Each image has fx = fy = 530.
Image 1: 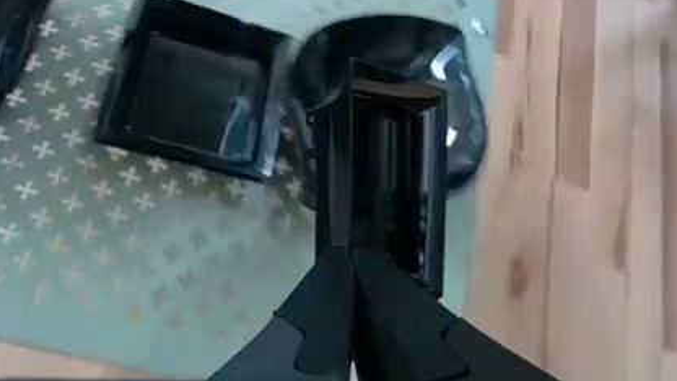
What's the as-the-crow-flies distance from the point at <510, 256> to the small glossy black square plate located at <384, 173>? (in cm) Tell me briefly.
Looks like 35.5 cm.
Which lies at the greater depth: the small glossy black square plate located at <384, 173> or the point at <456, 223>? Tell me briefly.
The point at <456, 223> is further.
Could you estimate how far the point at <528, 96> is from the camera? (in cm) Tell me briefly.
Estimated at 50.7 cm.
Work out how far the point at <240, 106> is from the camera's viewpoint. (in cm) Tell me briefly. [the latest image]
Looks like 20.9 cm.
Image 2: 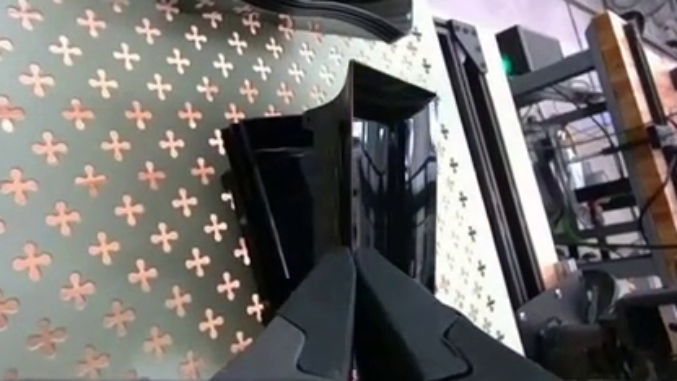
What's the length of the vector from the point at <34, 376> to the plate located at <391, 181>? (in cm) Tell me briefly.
That's roughly 9.2 cm.
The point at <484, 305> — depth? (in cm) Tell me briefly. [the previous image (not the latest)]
42.9 cm from the camera.
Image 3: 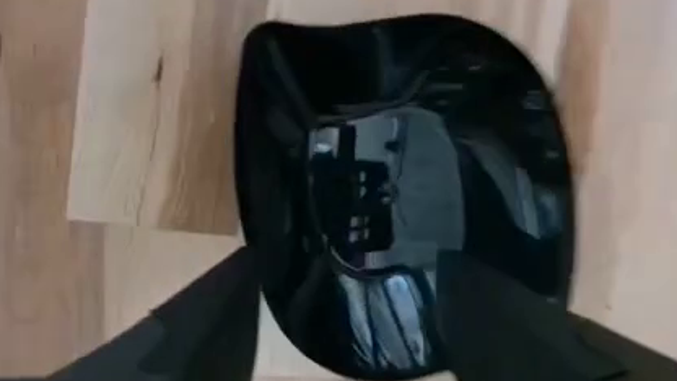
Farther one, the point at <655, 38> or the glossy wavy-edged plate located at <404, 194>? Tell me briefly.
Farther: the point at <655, 38>
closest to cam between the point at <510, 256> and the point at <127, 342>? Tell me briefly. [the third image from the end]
The point at <127, 342> is in front.
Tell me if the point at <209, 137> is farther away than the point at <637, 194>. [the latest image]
No
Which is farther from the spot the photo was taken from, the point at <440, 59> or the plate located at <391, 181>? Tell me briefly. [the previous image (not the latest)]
That would be the point at <440, 59>.
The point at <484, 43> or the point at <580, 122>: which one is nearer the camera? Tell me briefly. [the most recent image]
The point at <484, 43>, by the look of it.
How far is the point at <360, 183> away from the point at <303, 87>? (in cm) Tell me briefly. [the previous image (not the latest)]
Estimated: 6.9 cm.
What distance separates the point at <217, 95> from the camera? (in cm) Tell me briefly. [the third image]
Somewhere near 13.9 cm.
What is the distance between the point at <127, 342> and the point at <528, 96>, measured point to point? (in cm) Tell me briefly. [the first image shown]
I'd say 43.3 cm.
